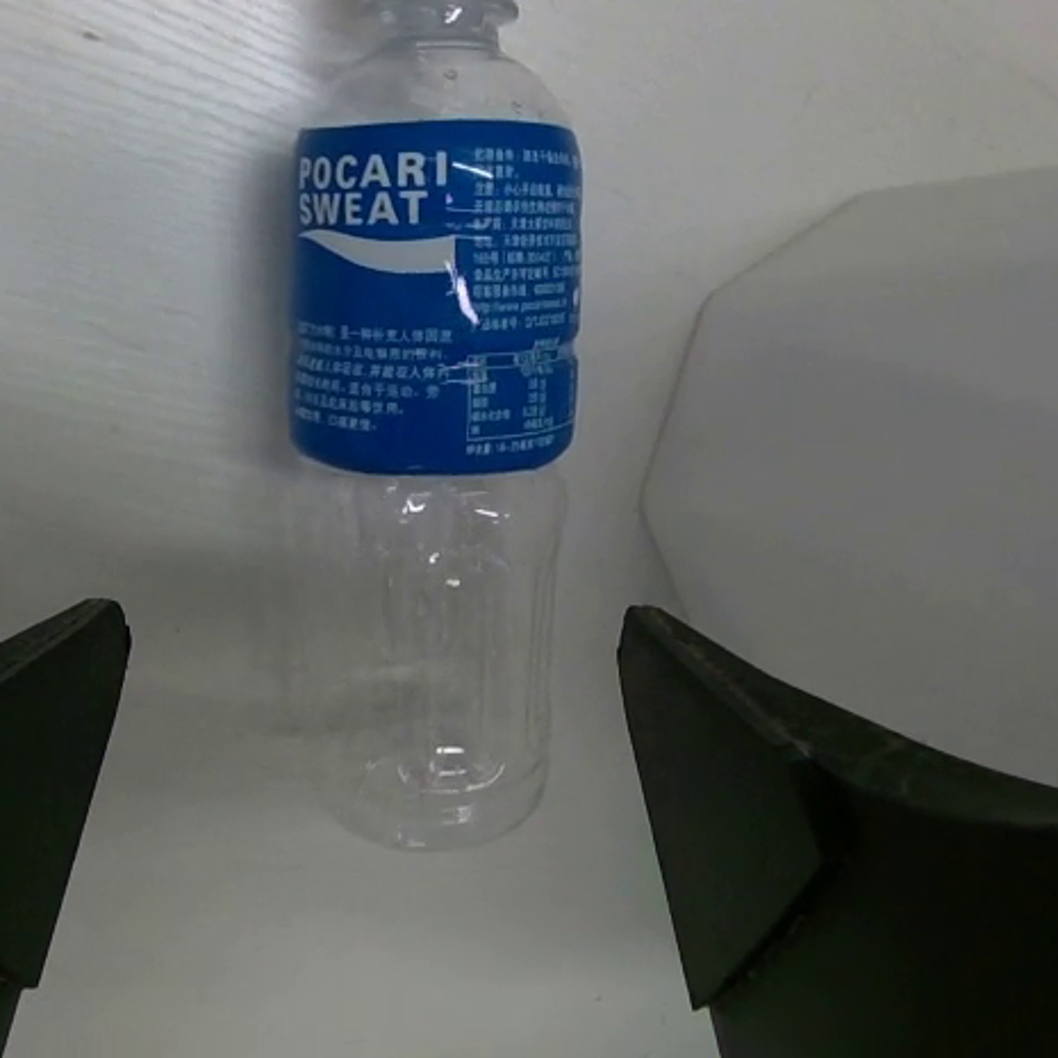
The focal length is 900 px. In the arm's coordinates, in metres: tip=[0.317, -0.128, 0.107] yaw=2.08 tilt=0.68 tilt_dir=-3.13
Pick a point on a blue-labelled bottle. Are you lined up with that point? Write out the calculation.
Blue-labelled bottle: at (440, 174)
Going straight down, the gripper lands at: (254, 489)
Offset right in the image: about 0.025 m
Offset up in the image: about 0.073 m
Image right, in the arm's axes = (cos(yaw), sin(yaw)) = (cos(2.08), sin(2.08)) = (-0.487, 0.873)
Image up, in the arm's axes = (-sin(yaw), cos(yaw)) = (-0.873, -0.487)
Move = offset right * image right + offset up * image up = 0.025 * (-0.487, 0.873) + 0.073 * (-0.873, -0.487) = (-0.076, -0.014) m
Target = tip + move = (0.317, -0.128) + (-0.076, -0.014) = (0.241, -0.142) m
Length of the move = sqrt((-0.076)^2 + (-0.014)^2) = 0.077 m
Lined up (within 0.02 m)? 0.077 >= 0.02, so no
